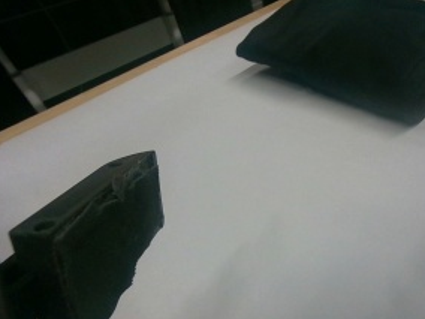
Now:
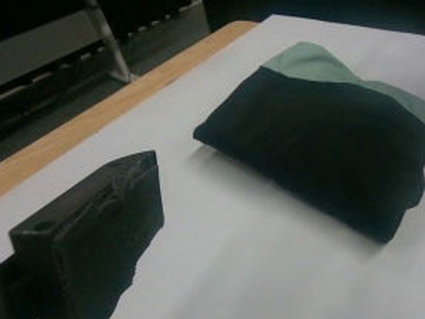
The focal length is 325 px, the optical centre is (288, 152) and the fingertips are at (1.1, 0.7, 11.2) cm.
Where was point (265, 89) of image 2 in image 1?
[303, 6]
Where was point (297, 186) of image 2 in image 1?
[326, 79]
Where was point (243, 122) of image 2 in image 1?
[280, 31]
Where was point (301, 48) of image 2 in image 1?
out of view
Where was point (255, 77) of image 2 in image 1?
[295, 0]
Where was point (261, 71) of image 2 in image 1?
out of view
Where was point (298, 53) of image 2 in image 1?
out of view
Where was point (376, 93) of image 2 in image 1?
out of view
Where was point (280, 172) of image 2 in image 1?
[310, 67]
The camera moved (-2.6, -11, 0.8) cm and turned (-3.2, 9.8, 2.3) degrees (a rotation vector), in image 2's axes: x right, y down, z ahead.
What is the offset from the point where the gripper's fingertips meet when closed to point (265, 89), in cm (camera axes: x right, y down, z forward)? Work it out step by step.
In image 1: (303, 6)
Lens distortion: small
With the camera's turn undone = (303, 6) rotated by (3.2, -9.8, -2.3) degrees = (240, -17)
Shift in y = -17 − 89 = -106 px
Pixels from centre = -17 − 152 = -169 px
Depth = (focal length × move down − pixels from centre × move ahead) / shift = (325 × (-11) − (-169) × 0.8) / (-106) = (-3575 − (-135.2)) / (-106) = -3439.8 / (-106) = 32.5 cm
Right of the camera = (x − centre x) × depth / focal length = (265 − 288) × 32.5 / 325 = -2.3 cm
Down from the camera = (y − centre y) × depth / focal length = (89 − 152) × 32.5 / 325 = -6.3 cm
Offset = (right, down, depth) − fingertips = (-2.3, -6.3, 32.5) − (1.1, 0.7, 11.2) = (-3.4, -7.0, 21.3) cm
If I closed now, would that point be between the fingertips? no
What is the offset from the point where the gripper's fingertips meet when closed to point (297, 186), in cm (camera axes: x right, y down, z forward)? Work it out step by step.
In image 1: (326, 79)
Lens distortion: small
With the camera's turn undone = (326, 79) rotated by (3.2, -9.8, -2.3) degrees = (267, 60)
Shift in y = 60 − 186 = -126 px
Pixels from centre = 60 − 152 = -92 px
Depth = (focal length × move down − pixels from centre × move ahead) / shift = (325 × (-11) − (-92) × 0.8) / (-126) = (-3575 − (-73.6)) / (-126) = -3501.4 / (-126) = 27.8 cm
Right of the camera = (x − centre x) × depth / focal length = (297 − 288) × 27.8 / 325 = 0.8 cm
Down from the camera = (y − centre y) × depth / focal length = (186 − 152) × 27.8 / 325 = 2.9 cm
Offset = (right, down, depth) − fingertips = (0.8, 2.9, 27.8) − (1.1, 0.7, 11.2) = (-0.3, 2.2, 16.6) cm
If I closed now, would that point be between the fingertips? no
